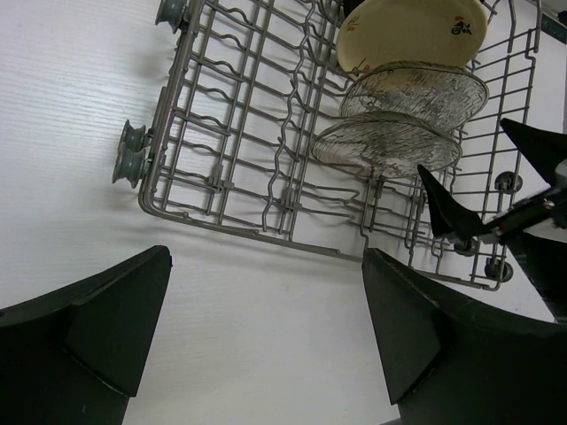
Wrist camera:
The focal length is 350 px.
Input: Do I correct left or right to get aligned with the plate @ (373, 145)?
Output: My answer: right.
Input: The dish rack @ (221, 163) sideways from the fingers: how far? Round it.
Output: Probably 5 centimeters left.
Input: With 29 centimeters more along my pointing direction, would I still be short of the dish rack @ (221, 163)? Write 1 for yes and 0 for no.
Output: 0
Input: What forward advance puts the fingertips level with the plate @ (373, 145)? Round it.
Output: The plate @ (373, 145) is 21 centimeters ahead.
